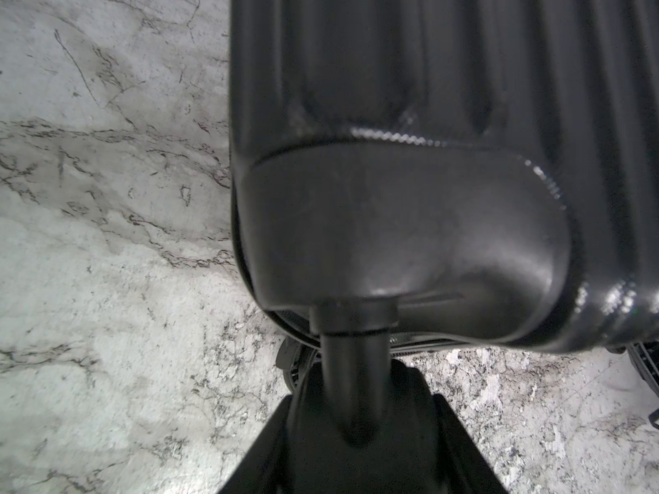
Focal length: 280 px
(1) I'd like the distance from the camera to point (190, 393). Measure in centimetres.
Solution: 22.3
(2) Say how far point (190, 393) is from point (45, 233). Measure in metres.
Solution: 0.151
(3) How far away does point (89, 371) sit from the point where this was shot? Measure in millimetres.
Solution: 213
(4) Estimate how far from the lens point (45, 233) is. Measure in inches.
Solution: 8.7
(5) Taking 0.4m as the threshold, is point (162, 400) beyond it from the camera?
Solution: no
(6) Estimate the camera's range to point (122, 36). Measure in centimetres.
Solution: 25.6
